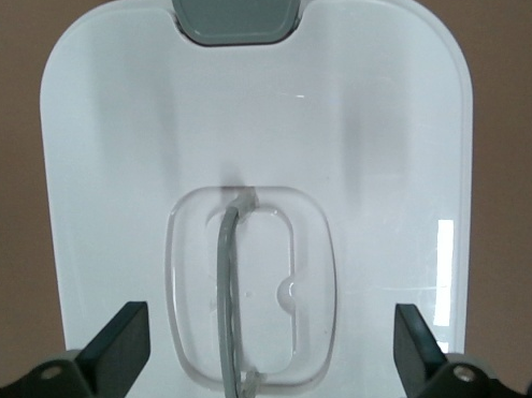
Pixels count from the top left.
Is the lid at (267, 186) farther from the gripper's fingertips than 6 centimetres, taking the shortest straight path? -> Yes
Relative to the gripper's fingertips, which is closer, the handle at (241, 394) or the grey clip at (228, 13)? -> The handle
